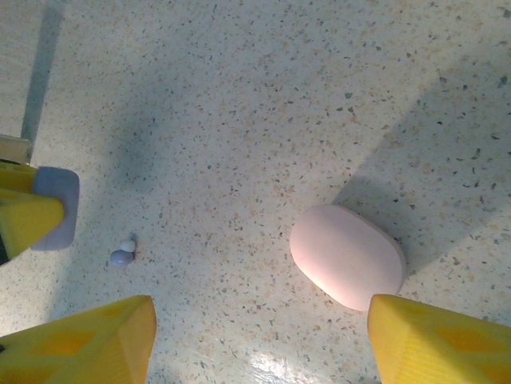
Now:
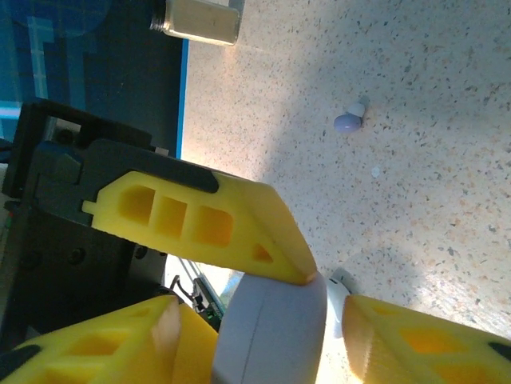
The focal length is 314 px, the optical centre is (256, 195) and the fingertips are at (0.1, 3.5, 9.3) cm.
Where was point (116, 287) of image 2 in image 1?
out of view
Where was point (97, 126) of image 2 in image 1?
out of view
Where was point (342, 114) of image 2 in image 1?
[116, 250]
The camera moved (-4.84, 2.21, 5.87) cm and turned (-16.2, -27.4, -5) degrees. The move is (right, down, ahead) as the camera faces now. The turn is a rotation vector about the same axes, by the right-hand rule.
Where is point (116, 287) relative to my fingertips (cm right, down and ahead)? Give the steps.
Same point in image 1: out of view, so can't triangulate
Depth by eye ≈ 12.8 cm
Right of the camera = (x − centre x) × depth / focal length = (116 − 256) × 12.8 / 314 = -5.7 cm
Down from the camera = (y − centre y) × depth / focal length = (287 − 195) × 12.8 / 314 = 3.8 cm
From the fingertips = (right, down, depth) − fingertips = (-5.7, 3.8, 12.8) − (0.1, 3.5, 9.3) = (-5.8, 0.3, 3.5) cm
Between the fingers? no
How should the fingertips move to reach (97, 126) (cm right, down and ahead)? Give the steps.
Same point in image 1: out of view, so can't triangulate
Depth by eye ≈ 11.4 cm
Right of the camera = (x − centre x) × depth / focal length = (97 − 256) × 11.4 / 314 = -5.8 cm
Down from the camera = (y − centre y) × depth / focal length = (126 − 195) × 11.4 / 314 = -2.5 cm
From the fingertips = (right, down, depth) − fingertips = (-5.8, -2.5, 11.4) − (0.1, 3.5, 9.3) = (-5.9, -6.0, 2.1) cm
Between the fingers? no
